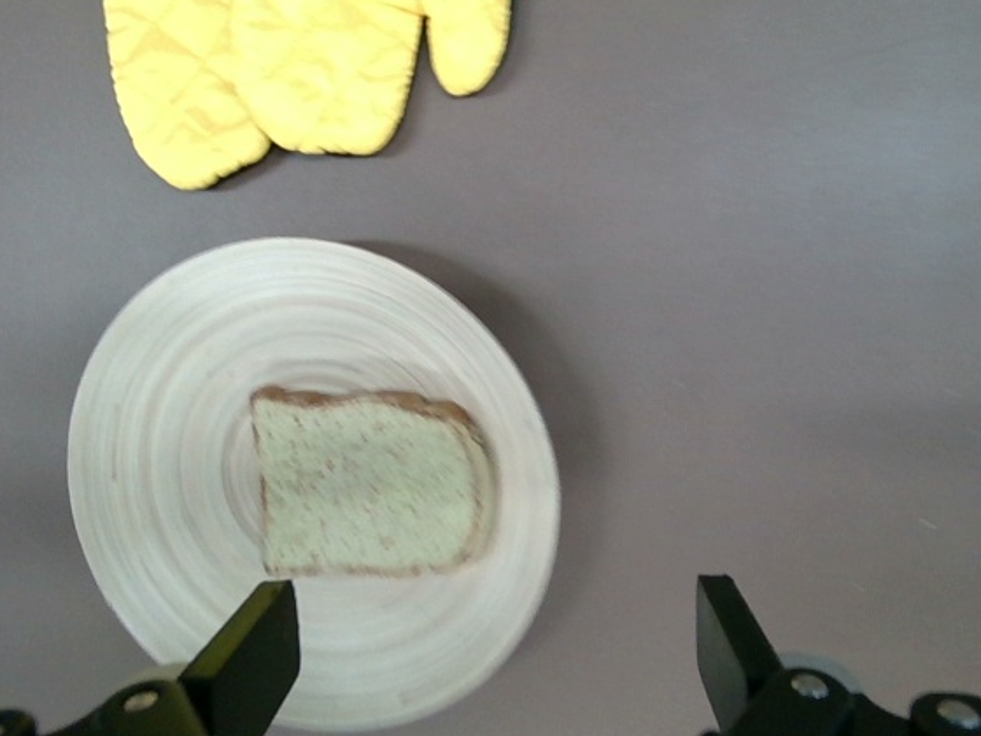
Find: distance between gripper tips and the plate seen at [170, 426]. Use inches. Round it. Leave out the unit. 13
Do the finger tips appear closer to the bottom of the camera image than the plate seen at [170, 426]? yes
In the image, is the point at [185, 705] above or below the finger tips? below
